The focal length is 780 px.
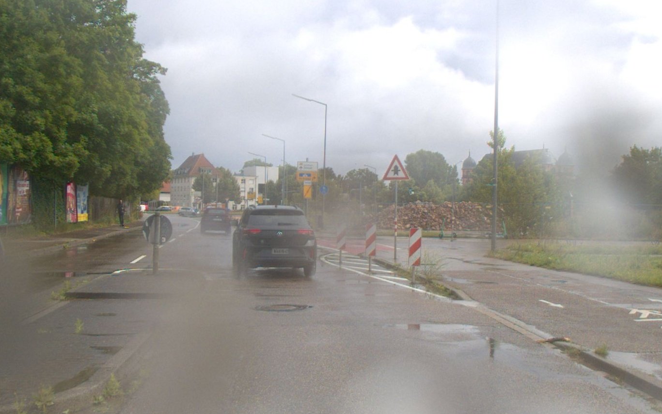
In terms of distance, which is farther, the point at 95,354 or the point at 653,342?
the point at 653,342

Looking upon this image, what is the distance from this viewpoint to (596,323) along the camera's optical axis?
10.1 metres

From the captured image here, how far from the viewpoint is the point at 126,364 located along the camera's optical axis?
274 inches

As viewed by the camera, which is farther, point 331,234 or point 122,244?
point 331,234

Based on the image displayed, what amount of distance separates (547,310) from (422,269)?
770 centimetres

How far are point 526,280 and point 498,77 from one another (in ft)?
35.7

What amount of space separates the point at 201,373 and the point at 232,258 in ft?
31.1

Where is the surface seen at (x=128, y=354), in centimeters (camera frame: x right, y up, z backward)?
(-175, -121, -680)

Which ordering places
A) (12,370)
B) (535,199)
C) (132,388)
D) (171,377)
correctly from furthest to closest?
(535,199) > (171,377) > (132,388) > (12,370)

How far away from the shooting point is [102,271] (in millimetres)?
6196

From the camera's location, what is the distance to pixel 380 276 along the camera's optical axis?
1930 centimetres

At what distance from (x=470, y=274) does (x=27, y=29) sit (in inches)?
916

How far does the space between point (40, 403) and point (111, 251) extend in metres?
1.20

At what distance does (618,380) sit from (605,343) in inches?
31.7

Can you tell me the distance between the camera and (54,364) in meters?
6.06

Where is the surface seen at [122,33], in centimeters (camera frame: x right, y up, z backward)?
(-1047, 830, -3940)

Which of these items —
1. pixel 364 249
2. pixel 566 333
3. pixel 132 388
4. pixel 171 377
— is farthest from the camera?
pixel 364 249

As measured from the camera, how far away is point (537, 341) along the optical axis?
357 inches

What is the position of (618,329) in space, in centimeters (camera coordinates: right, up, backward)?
(354, -144, -959)

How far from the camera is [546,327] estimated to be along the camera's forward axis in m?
9.99

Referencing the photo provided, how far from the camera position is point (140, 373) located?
6928 millimetres

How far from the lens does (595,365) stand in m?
7.97

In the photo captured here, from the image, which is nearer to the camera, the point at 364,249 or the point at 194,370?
the point at 194,370
